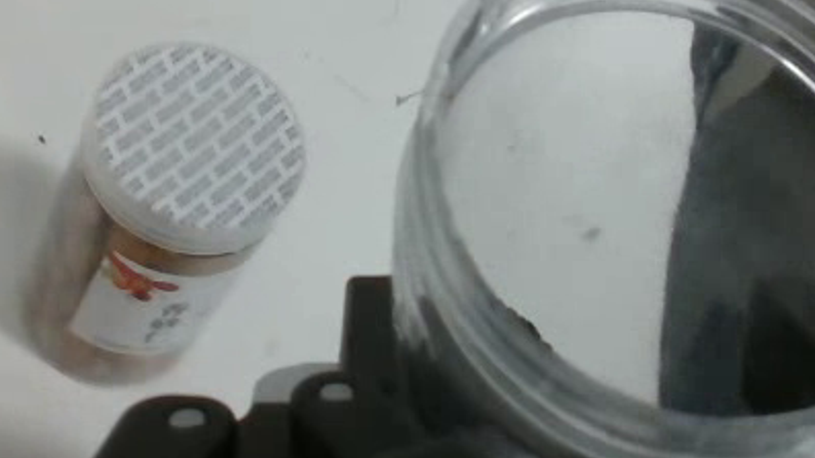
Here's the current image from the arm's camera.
Would the spice jar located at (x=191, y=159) be left of centre in a horizontally flipped copy of this image?
Answer: no
Counting pixel columns from the left edge, does the spice jar come before the middle column?
Answer: yes
